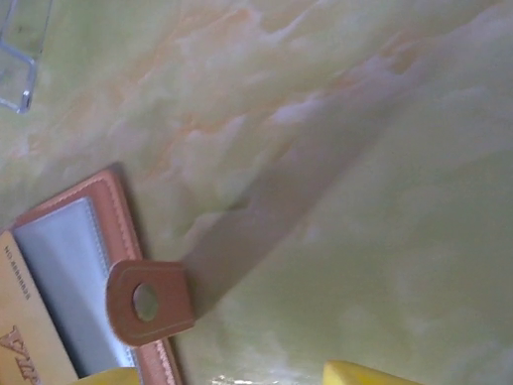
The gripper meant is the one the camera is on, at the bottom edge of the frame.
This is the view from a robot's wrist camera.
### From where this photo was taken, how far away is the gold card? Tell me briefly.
16.1 cm, roughly.

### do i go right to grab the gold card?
no

